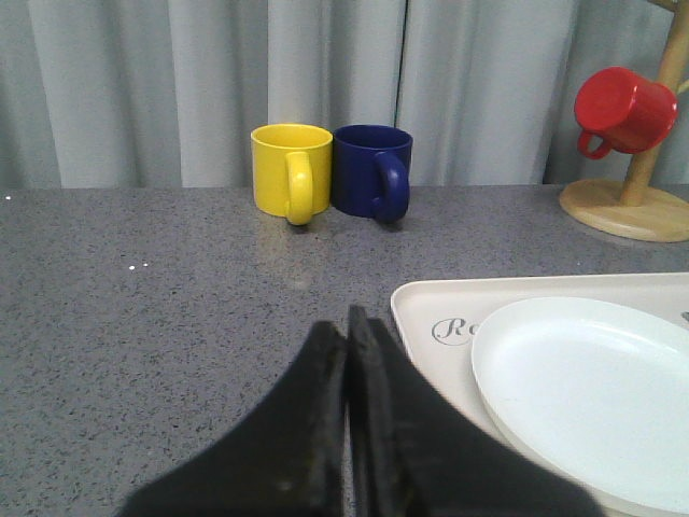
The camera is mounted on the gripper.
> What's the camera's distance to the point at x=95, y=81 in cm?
about 58.2 centimeters
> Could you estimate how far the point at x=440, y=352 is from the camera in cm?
about 38.8 centimeters
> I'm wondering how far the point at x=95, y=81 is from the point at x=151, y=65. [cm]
about 6.4 centimeters
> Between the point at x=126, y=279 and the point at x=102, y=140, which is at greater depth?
the point at x=102, y=140
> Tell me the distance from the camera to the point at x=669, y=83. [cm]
about 54.5 centimeters
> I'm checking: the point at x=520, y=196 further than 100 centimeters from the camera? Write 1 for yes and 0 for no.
0
